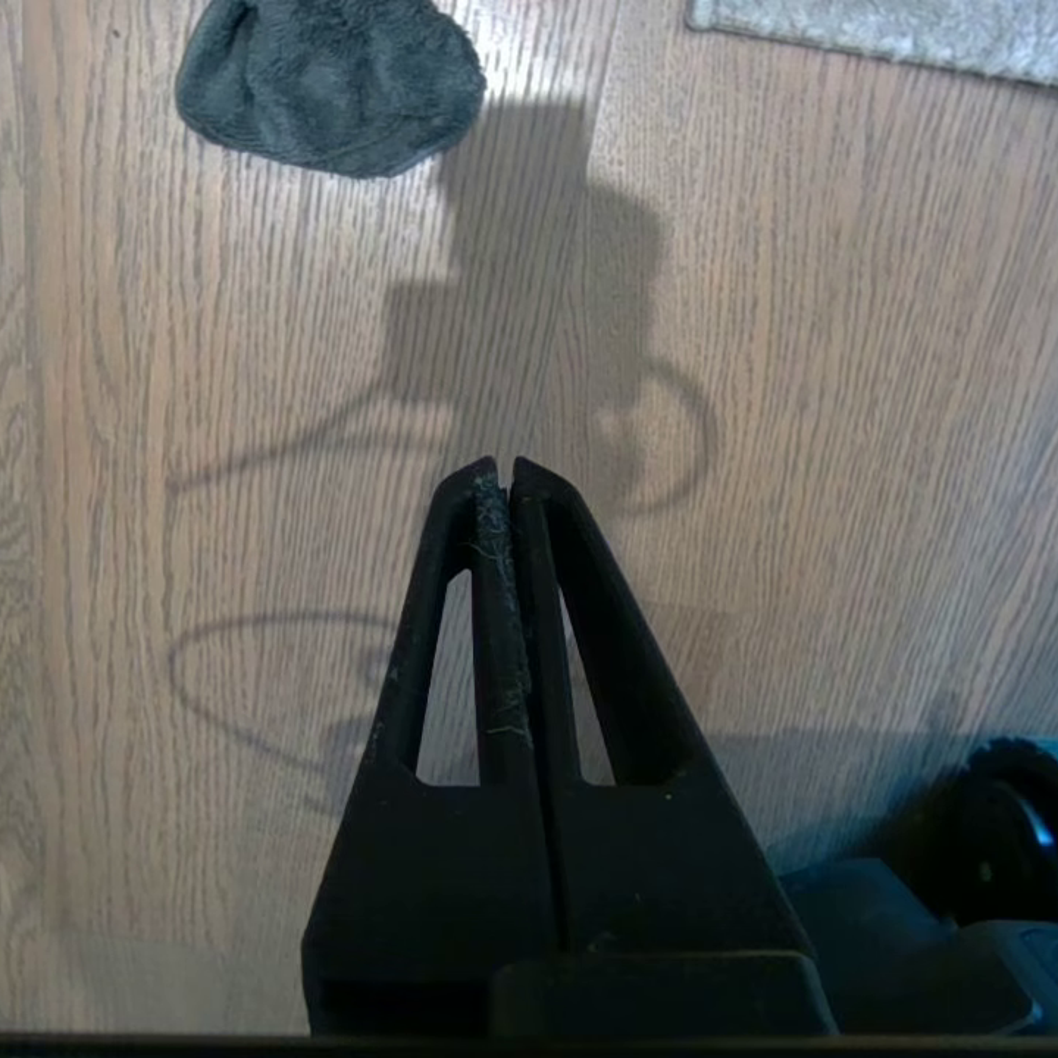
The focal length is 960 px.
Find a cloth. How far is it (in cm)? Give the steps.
Location: (332, 80)
Edges: (175, 89), (485, 89)
Size in pixels = 485 - 175 = 310 px
Real size ≈ 13.1 cm
Distance from the camera = focal length · real size / size in pixels = 960 · 13.1 / 310 = 40.6 cm
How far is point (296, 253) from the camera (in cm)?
45.3
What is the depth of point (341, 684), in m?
0.550
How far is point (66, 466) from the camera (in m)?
0.501
